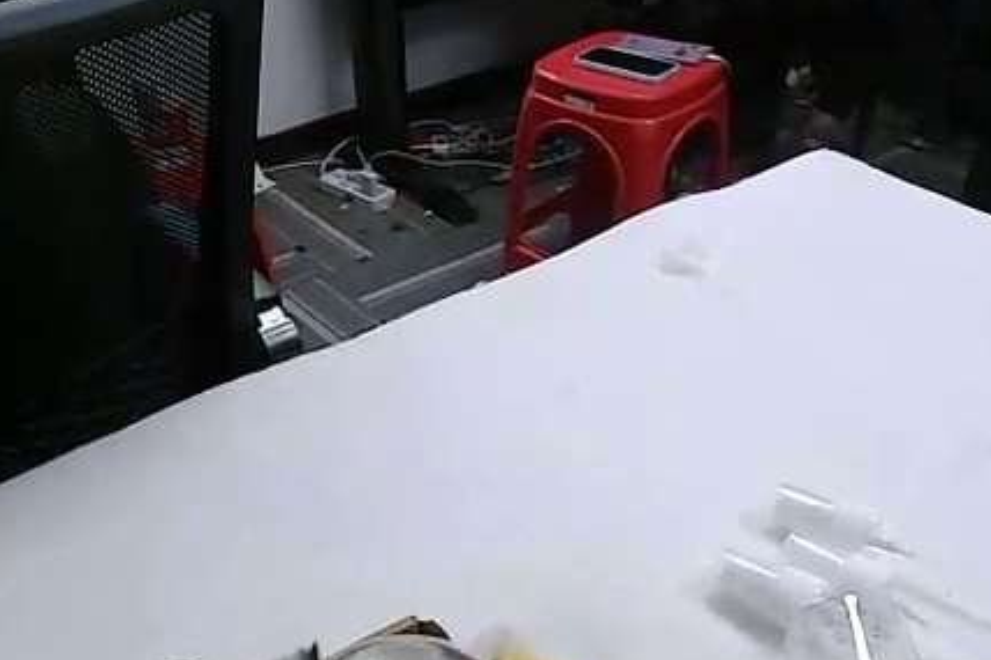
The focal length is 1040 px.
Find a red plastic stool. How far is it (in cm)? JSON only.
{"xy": [651, 133], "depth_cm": 162.8}
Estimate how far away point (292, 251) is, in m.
2.08
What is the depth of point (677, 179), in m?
1.85
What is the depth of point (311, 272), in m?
2.02
